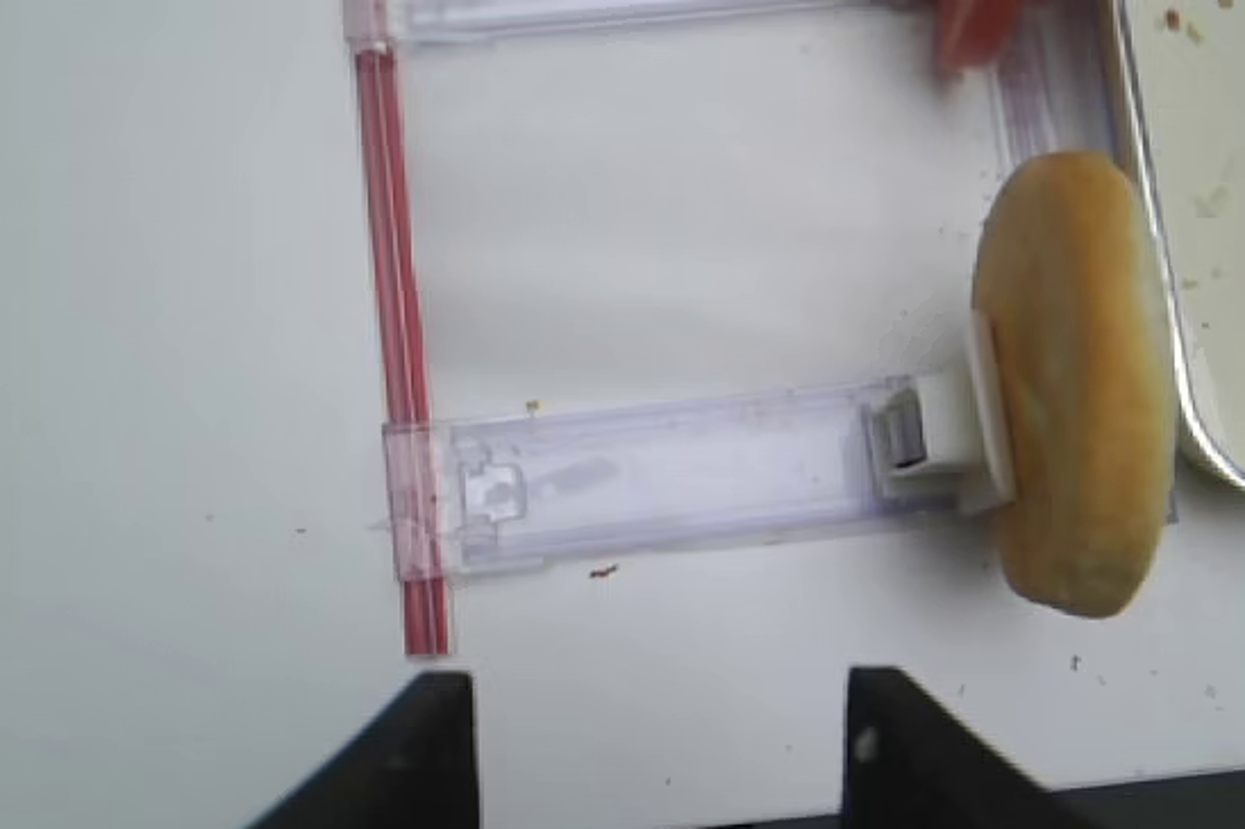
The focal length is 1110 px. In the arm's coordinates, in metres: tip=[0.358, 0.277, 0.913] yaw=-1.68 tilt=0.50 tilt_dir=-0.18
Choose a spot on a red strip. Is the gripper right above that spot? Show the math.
Red strip: pixel (394, 344)
Where the gripper would land: (629, 680)
Error right in the picture ≈ -0.059 m
Error up in the picture ≈ 0.085 m
Picture right, in the arm's axes = (cos(yaw), sin(yaw)) = (cos(-1.68), sin(-1.68)) = (-0.109, -0.994)
Picture up, in the arm's axes = (-sin(yaw), cos(yaw)) = (0.994, -0.109)
Move = error right × picture right + error up × picture up = -0.059 × (-0.109, -0.994) + 0.085 × (0.994, -0.109) = (0.091, 0.049) m
Goal = tip + move = (0.358, 0.277) + (0.091, 0.049) = (0.449, 0.326) m
Length of the move = √(0.091² + 0.049²) = 0.103 m
Lined up (within 0.02 m)? 0.103 ≥ 0.02, so no
